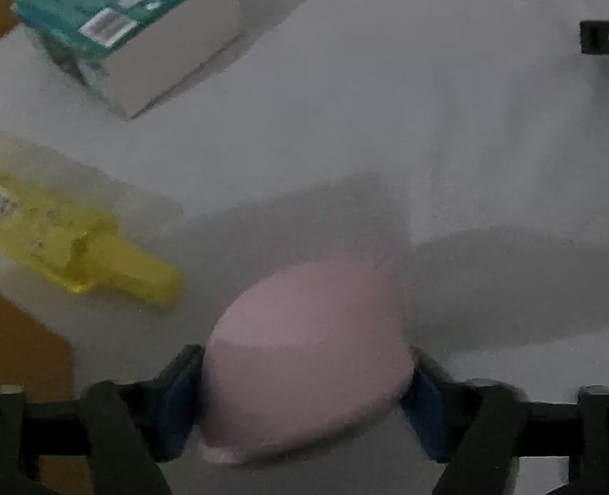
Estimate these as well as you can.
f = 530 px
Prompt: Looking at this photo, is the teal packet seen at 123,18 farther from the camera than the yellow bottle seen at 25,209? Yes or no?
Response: Yes

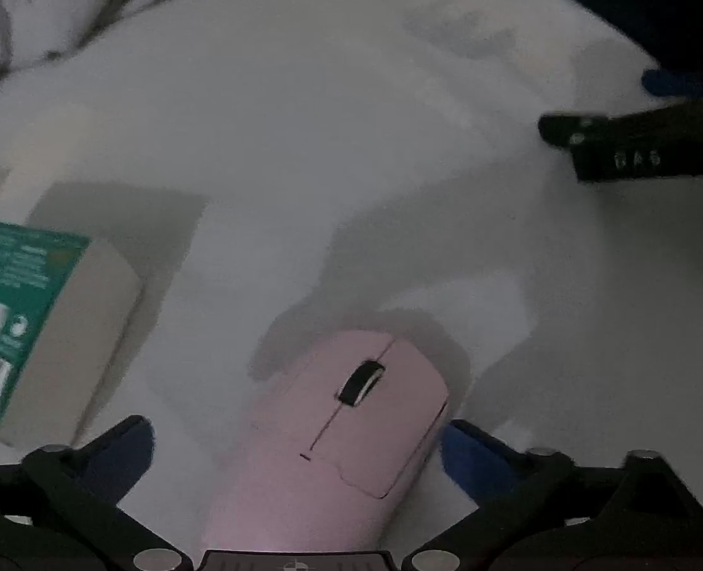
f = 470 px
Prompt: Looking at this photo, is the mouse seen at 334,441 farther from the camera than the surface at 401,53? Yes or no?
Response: No

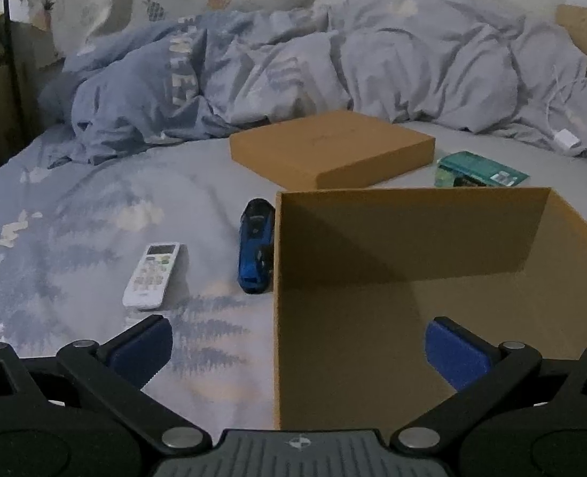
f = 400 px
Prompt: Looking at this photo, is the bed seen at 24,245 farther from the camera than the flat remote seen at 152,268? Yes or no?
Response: Yes

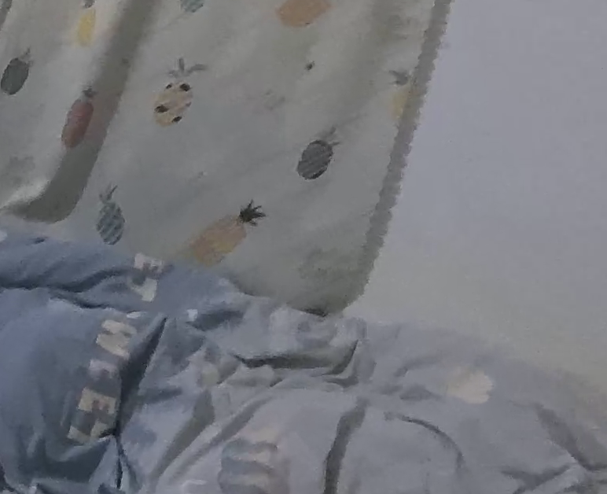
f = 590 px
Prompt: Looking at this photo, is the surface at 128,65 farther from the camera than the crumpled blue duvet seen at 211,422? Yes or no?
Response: Yes

